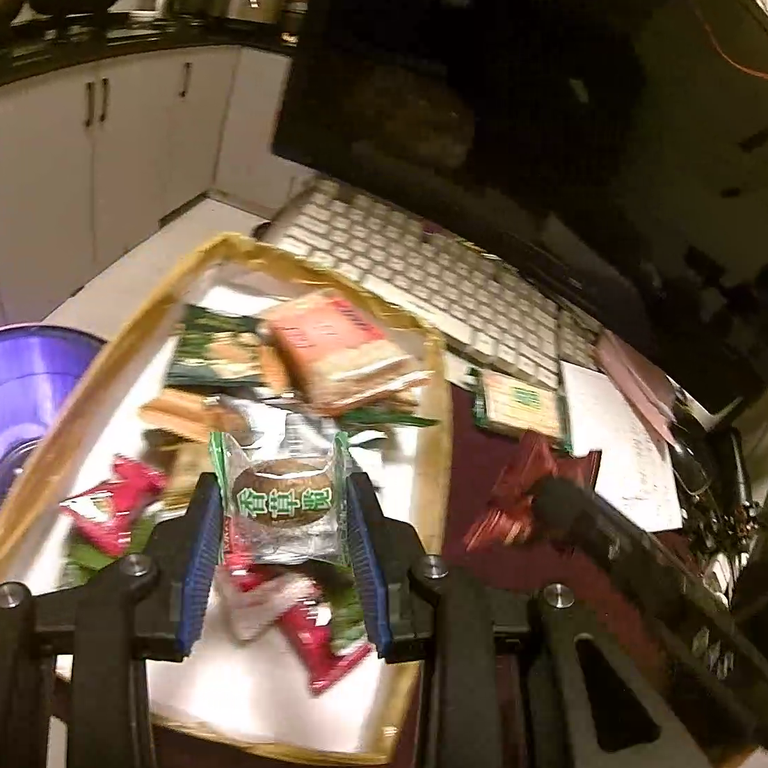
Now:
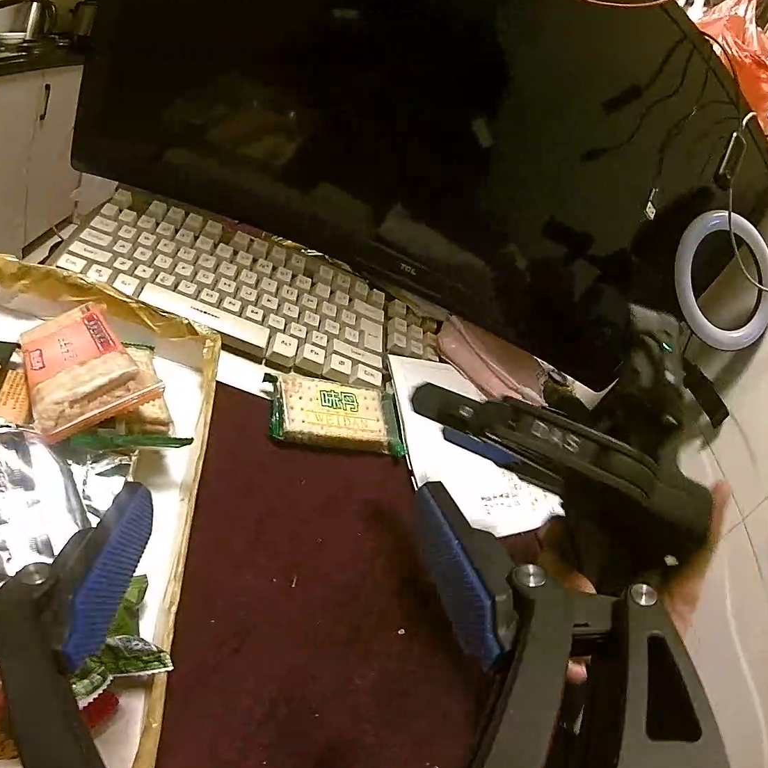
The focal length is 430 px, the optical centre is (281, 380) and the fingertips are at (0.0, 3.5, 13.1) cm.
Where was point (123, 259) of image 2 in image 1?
[342, 248]
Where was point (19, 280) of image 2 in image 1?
[252, 259]
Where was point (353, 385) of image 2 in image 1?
[536, 385]
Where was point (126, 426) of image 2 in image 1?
[386, 405]
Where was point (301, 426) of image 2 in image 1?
[501, 417]
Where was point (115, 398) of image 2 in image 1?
[387, 380]
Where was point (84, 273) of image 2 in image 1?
[309, 258]
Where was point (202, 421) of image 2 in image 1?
[444, 408]
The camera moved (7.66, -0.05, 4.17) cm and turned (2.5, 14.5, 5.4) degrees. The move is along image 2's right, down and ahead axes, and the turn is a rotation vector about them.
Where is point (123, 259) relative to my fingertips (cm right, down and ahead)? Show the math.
Same point in image 1: (342, 248)
Lens distortion: too large to triangulate
Depth ≈ 31.4 cm
Right of the camera ≈ -12.5 cm
Down from the camera ≈ -9.6 cm
Offset = (right, down, depth) - fingertips = (-12.5, -9.6, 31.4) - (0.0, 3.5, 13.1) = (-12.5, -13.1, 18.3) cm
Would the fingertips close on that exact spot? no
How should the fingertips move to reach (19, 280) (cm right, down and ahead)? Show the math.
Same point in image 1: (252, 259)
Lens distortion: too large to triangulate
Depth ≈ 25.2 cm
Right of the camera ≈ -18.2 cm
Down from the camera ≈ -6.9 cm
Offset = (right, down, depth) - fingertips = (-18.2, -6.9, 25.2) - (0.0, 3.5, 13.1) = (-18.2, -10.4, 12.1) cm
Would the fingertips close on that exact spot? no
